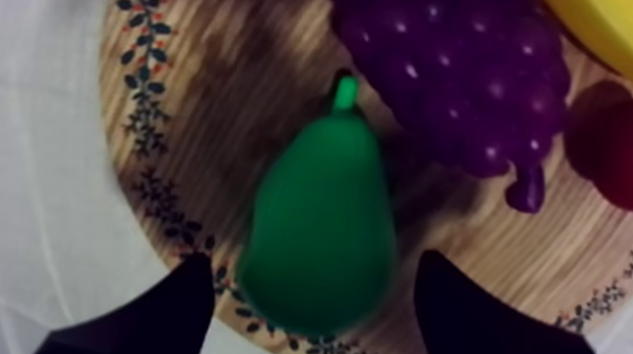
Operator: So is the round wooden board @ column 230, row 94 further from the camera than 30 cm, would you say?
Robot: no
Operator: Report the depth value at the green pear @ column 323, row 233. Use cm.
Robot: around 12.2 cm
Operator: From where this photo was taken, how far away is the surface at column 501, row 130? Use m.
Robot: around 0.106 m
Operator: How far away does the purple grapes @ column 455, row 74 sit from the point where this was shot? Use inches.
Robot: around 4.1 in
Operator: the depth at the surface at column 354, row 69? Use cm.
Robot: around 15.4 cm
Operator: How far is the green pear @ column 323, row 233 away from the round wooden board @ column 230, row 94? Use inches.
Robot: around 2.9 in
